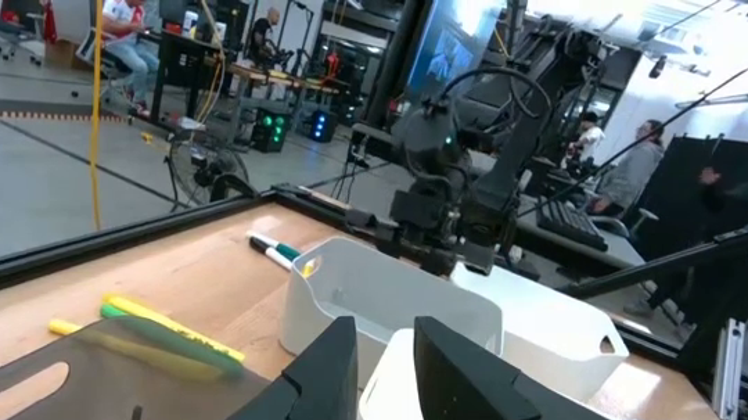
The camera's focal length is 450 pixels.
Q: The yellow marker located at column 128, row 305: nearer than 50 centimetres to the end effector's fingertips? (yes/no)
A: yes
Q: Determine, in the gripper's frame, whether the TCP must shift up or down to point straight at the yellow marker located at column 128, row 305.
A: down
